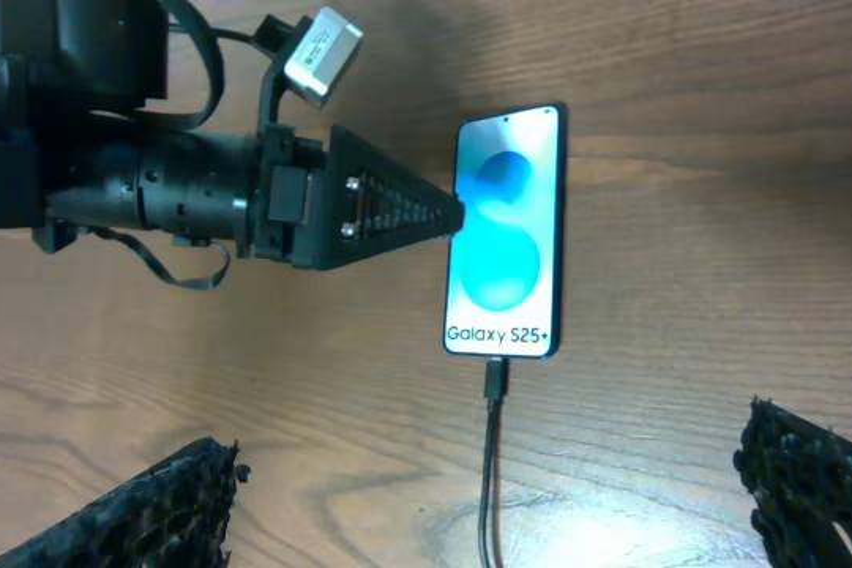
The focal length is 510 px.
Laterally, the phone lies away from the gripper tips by 0.9 inches right.
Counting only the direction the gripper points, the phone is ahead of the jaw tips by 8.6 inches.
